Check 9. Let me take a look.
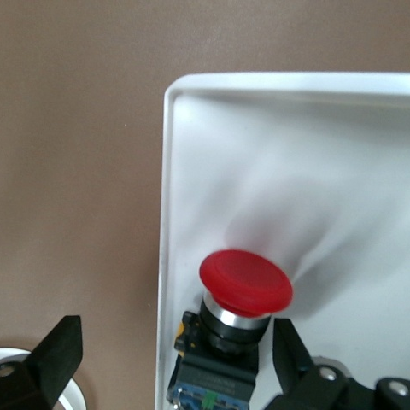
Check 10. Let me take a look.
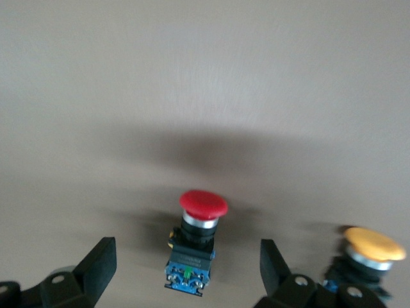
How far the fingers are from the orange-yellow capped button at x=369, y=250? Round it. 5 inches
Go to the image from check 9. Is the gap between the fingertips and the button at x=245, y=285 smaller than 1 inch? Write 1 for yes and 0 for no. 0
